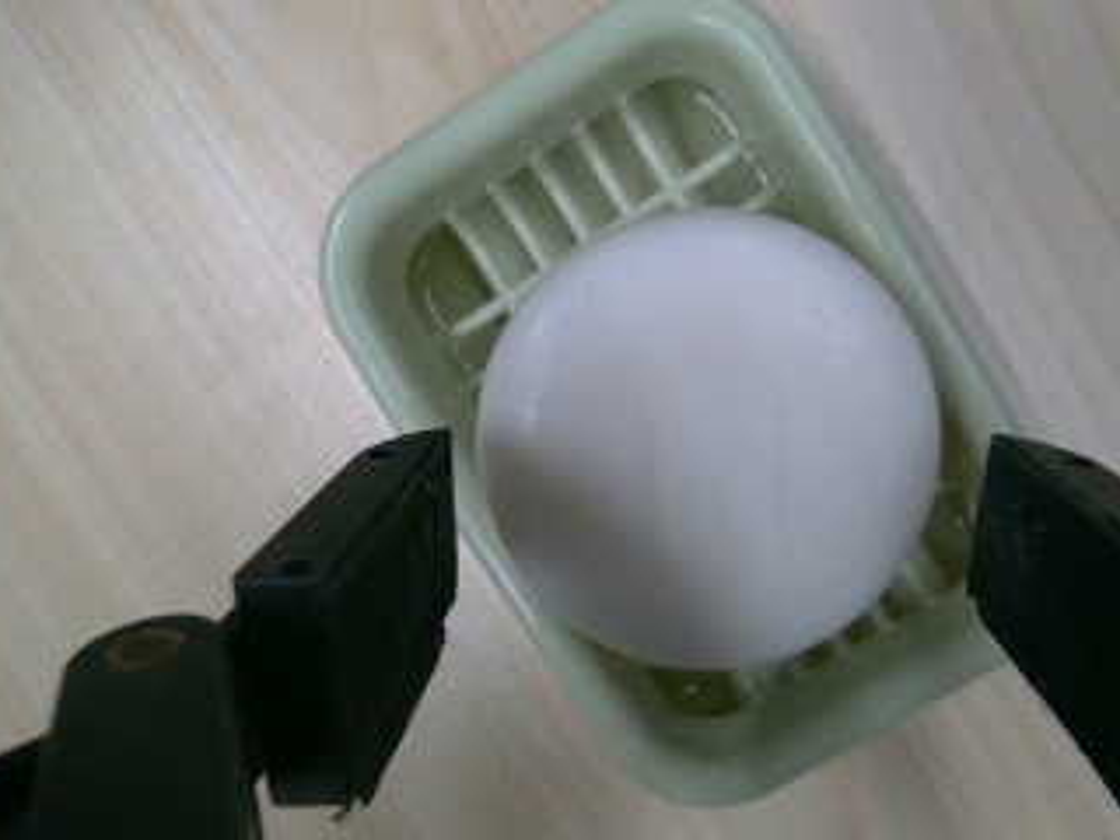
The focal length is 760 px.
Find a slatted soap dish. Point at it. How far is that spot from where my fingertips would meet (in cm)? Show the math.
Where the fingertips would meet: at (699, 464), depth ≈ 11.2 cm
Slatted soap dish: at (390, 250), depth ≈ 12.4 cm
Forward = object depth - fingertip depth = 12.4 - 11.2 = 1.2 cm
Right of the fingertips ≈ -5.0 cm
Down from the fingertips ≈ -3.4 cm
Distance = √(forward² + right² + down²) = √(1.2² + (-5.0)² + (-3.4)²) = 6.2 cm
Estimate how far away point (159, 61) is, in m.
0.153
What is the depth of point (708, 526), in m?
0.102
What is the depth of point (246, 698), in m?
0.063
